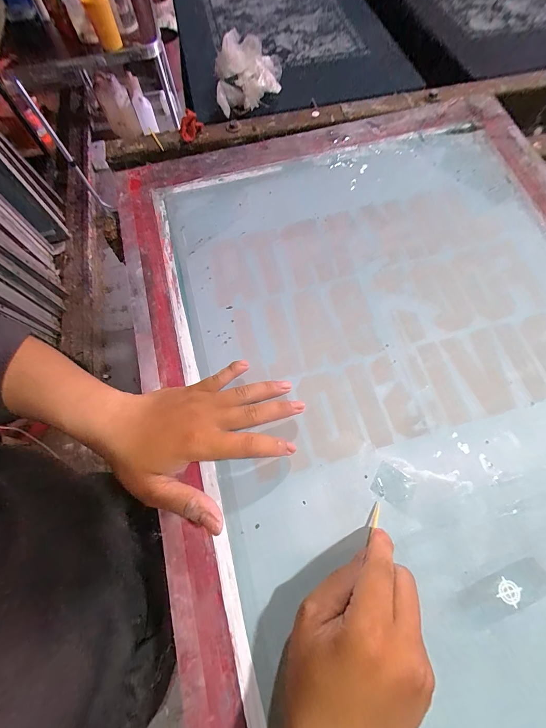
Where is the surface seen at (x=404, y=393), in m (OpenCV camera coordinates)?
(0.112, 0.025, 0.249)

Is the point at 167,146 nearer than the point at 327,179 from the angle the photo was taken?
No

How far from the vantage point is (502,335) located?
0.258m

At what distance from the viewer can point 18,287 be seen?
1.026 metres

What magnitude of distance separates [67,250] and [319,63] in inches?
53.19

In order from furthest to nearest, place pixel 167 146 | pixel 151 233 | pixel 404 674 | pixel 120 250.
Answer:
pixel 167 146 → pixel 120 250 → pixel 151 233 → pixel 404 674

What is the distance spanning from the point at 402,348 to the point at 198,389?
0.180 metres

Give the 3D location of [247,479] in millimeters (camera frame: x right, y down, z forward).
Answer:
(-20, 91, 230)

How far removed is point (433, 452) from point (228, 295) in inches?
8.71

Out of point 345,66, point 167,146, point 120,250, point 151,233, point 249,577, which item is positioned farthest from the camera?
point 345,66

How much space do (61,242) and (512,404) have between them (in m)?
1.757

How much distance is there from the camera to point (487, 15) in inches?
22.25

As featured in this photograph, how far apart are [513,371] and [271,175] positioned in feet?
1.008

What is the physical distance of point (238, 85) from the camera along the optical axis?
0.455 m

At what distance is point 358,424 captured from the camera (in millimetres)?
241

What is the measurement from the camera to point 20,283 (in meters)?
1.031

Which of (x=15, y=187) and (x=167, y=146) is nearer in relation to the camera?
(x=167, y=146)

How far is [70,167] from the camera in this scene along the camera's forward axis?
4.653ft

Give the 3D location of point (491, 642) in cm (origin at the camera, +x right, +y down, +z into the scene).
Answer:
(14.5, 18.5, 19.6)

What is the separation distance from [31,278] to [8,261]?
99 millimetres

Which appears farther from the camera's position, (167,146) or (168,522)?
(167,146)

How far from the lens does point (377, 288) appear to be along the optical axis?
0.911 feet

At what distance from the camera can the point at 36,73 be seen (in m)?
1.367
